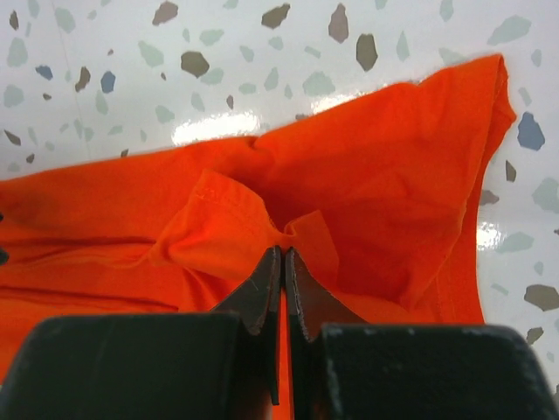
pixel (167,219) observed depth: 9.8 inches
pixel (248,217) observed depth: 7.4 inches
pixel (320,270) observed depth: 8.0 inches
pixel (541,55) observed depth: 7.2 inches
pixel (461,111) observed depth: 7.1 inches
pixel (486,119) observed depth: 6.8 inches
